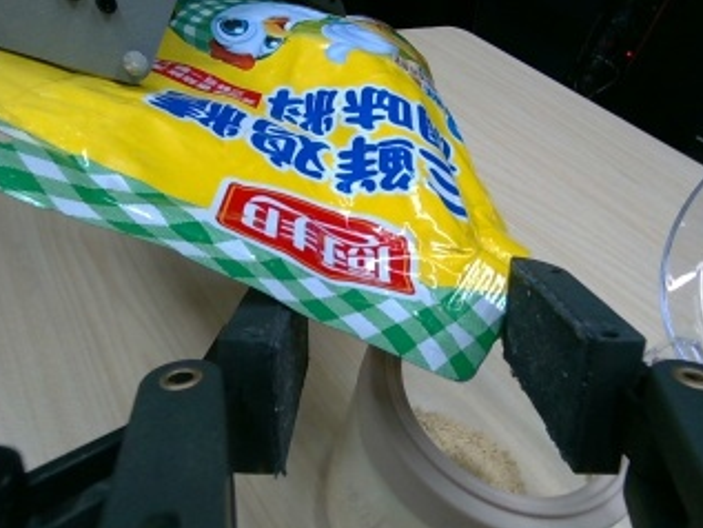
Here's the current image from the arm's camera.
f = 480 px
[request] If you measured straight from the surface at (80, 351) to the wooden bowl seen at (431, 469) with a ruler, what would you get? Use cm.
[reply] 17.7 cm
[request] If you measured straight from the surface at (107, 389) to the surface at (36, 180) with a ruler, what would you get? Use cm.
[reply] 13.6 cm
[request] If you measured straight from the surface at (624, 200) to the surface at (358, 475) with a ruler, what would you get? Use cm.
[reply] 36.4 cm
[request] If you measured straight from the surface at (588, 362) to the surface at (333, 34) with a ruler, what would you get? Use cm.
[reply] 12.0 cm
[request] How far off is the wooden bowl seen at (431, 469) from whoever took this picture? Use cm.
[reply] 10.9 cm
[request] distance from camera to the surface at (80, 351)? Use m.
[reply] 0.218 m
